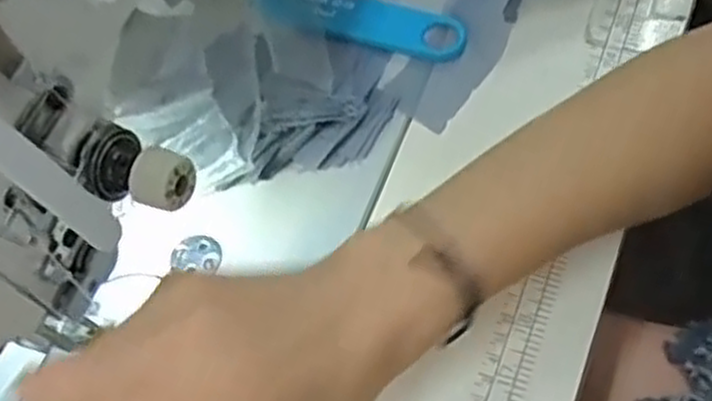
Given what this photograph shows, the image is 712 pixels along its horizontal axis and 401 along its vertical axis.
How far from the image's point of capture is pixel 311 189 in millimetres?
412

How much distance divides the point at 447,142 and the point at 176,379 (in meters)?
0.21

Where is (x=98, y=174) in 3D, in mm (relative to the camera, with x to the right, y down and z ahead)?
(-81, -7, 276)

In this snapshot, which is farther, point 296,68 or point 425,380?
point 296,68

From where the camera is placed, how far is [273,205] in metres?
0.41

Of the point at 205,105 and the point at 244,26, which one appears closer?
the point at 205,105

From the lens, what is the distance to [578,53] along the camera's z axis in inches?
16.31

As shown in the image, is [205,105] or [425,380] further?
[205,105]

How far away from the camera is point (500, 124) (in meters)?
0.40

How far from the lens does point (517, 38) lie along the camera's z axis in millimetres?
420

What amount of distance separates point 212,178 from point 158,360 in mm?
177

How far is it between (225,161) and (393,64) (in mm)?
103

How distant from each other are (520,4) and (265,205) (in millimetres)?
171

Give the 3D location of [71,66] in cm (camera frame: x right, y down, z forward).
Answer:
(-8.5, -4.0, 26.9)

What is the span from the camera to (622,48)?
16.09 inches

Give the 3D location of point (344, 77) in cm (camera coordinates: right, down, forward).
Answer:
(-0.4, -6.3, 42.5)

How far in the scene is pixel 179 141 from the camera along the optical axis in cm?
40.6

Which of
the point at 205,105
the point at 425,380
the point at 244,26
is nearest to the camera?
the point at 425,380

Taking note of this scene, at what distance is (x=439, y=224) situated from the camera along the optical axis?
30.0cm

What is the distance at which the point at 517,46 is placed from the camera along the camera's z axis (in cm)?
41.8

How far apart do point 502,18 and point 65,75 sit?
236mm

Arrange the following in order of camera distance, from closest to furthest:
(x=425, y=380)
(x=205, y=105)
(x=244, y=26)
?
1. (x=425, y=380)
2. (x=205, y=105)
3. (x=244, y=26)

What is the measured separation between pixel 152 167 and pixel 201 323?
0.184 ft
